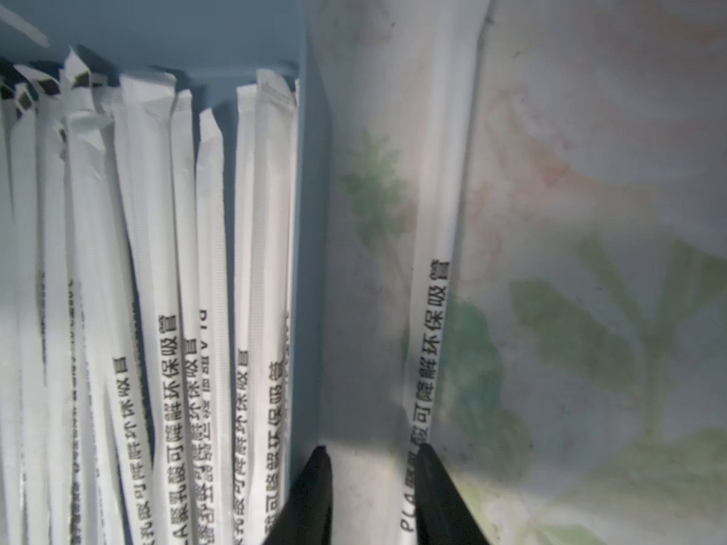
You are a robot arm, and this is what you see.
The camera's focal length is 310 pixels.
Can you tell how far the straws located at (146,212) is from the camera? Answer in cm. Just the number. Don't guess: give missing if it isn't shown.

11.0

